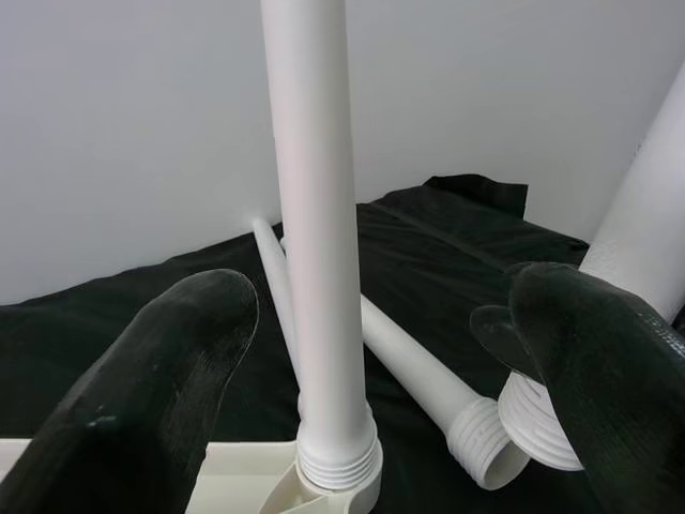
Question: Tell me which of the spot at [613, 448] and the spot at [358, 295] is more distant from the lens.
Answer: the spot at [358, 295]

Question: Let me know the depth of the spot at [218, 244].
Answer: ~0.618 meters

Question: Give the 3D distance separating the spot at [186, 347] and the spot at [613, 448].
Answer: ~0.068 meters

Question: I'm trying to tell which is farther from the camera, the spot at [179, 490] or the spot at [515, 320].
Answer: the spot at [515, 320]

